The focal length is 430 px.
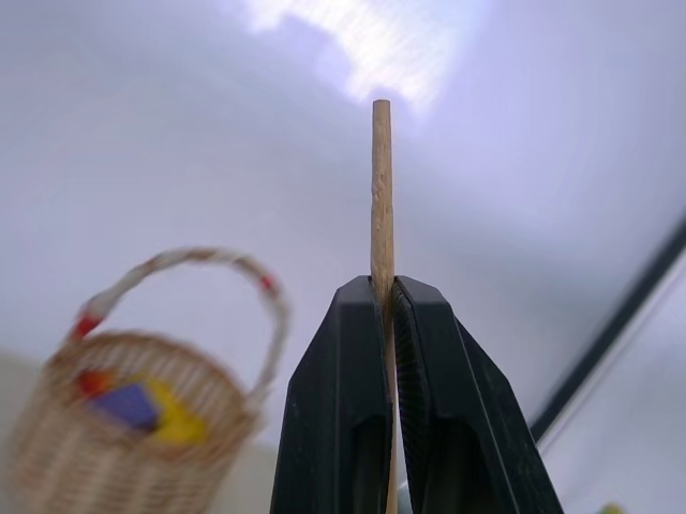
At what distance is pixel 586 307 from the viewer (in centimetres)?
82.0

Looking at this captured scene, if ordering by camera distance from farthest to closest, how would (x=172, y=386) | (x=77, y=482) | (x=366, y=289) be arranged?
(x=172, y=386) > (x=77, y=482) > (x=366, y=289)

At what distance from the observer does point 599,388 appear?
0.886m

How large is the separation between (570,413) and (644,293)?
29.0 cm

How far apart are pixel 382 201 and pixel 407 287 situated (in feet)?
0.091

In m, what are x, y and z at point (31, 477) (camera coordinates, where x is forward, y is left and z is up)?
(0.333, 0.246, -0.174)

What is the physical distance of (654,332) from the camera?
2.847ft

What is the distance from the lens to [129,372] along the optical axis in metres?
0.439

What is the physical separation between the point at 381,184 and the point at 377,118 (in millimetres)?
20

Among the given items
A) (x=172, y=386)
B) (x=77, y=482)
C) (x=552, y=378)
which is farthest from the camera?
(x=552, y=378)

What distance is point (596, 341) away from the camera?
0.844m

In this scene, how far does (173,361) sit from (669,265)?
91.1 cm

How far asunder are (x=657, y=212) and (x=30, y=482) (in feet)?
3.283

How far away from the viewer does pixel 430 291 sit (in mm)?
84

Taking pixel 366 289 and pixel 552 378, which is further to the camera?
pixel 552 378

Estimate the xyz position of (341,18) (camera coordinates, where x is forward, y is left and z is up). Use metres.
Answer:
(0.510, 0.001, 0.290)

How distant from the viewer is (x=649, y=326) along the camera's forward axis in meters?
0.861

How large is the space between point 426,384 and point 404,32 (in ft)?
1.852

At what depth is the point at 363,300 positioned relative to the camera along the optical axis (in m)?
0.078

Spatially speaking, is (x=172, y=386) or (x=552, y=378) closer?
(x=172, y=386)

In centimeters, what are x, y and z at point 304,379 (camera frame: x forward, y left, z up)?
(6.7, 0.6, -1.9)

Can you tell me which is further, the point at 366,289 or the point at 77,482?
the point at 77,482

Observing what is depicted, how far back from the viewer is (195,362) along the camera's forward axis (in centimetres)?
46.3
